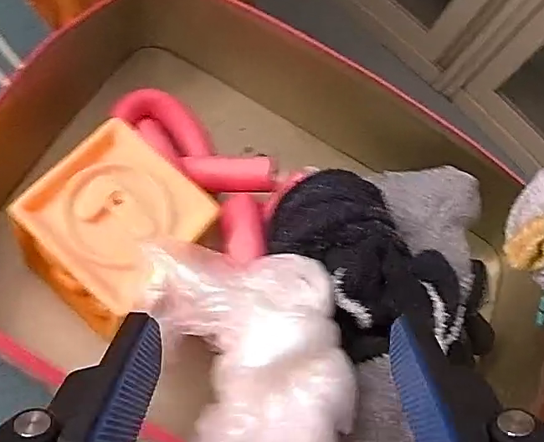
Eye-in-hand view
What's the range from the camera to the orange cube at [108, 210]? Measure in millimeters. 170 millimeters from the camera.
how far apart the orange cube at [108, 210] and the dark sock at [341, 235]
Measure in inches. Just about 3.3 inches.
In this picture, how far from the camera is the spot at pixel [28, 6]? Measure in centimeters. 25.3 centimeters.
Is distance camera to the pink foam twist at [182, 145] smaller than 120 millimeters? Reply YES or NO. NO.
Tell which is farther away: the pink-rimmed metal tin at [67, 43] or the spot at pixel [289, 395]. That's the pink-rimmed metal tin at [67, 43].
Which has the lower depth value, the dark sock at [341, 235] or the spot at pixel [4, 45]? It's the dark sock at [341, 235].
